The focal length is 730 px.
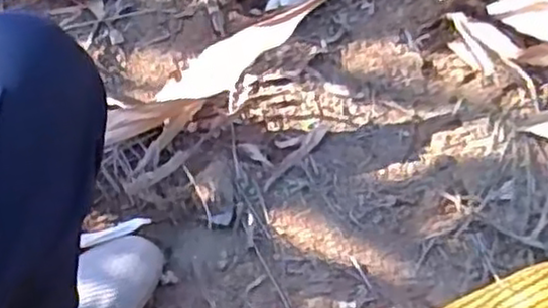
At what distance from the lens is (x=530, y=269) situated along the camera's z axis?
0.807m

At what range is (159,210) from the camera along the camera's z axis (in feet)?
2.780

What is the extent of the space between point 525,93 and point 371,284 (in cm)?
30.4

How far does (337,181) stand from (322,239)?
76mm

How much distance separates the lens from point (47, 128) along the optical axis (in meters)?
0.429

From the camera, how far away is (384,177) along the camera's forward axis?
0.900 m

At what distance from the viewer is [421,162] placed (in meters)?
0.907

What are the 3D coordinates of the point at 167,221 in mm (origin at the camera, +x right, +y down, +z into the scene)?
(-125, 80, 851)

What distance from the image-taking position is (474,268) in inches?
33.04

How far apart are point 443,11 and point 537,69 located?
138 mm

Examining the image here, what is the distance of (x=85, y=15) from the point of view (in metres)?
0.984

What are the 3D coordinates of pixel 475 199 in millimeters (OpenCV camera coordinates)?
(216, 50, 871)

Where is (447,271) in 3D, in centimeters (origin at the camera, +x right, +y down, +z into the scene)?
(17.9, 12.5, 84.1)

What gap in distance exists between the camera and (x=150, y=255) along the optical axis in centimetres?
79.5

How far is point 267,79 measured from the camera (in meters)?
0.962

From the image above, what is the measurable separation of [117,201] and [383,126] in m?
0.337
